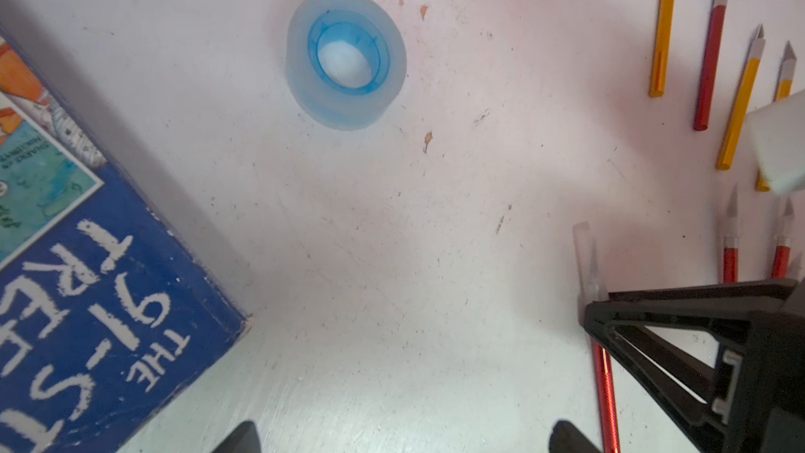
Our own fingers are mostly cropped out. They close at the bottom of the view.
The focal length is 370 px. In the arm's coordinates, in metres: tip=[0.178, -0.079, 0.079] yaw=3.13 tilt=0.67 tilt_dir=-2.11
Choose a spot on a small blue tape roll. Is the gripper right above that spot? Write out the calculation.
Small blue tape roll: at (337, 15)
Spot straight below the gripper: (344, 377)
Error right in the picture ≈ -0.009 m
Error up in the picture ≈ 0.142 m
Picture right, in the arm's axes = (cos(yaw), sin(yaw)) = (cos(3.13), sin(3.13)) = (-1.000, 0.012)
Picture up, in the arm's axes = (-sin(yaw), cos(yaw)) = (-0.012, -1.000)
Move = error right * picture right + error up * picture up = -0.009 * (-1.000, 0.012) + 0.142 * (-0.012, -1.000) = (0.007, -0.142) m
Target = tip + move = (0.178, -0.079) + (0.007, -0.142) = (0.185, -0.221) m
Length of the move = sqrt(0.007^2 + (-0.142)^2) = 0.142 m
Lined up (within 0.02 m)? 0.142 >= 0.02, so no
